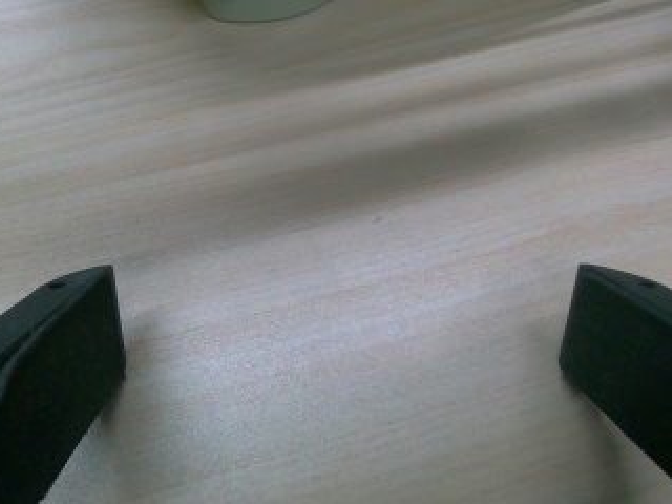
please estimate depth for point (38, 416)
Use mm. 60 millimeters
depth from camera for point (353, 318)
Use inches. 4.4 inches
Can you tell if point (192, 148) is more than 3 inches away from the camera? Yep
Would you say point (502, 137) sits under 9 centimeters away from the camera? Nope
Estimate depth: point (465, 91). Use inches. 5.8 inches
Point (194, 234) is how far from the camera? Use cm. 11.8 centimeters
